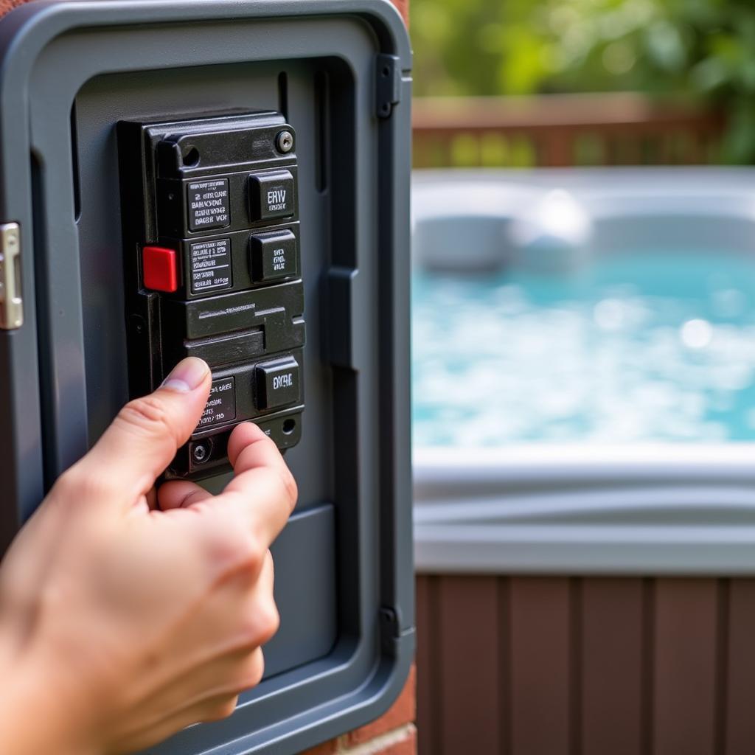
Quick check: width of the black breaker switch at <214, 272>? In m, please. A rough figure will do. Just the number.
0.08
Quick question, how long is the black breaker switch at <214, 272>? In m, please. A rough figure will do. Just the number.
0.16
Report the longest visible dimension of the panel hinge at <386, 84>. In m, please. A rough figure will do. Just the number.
0.03
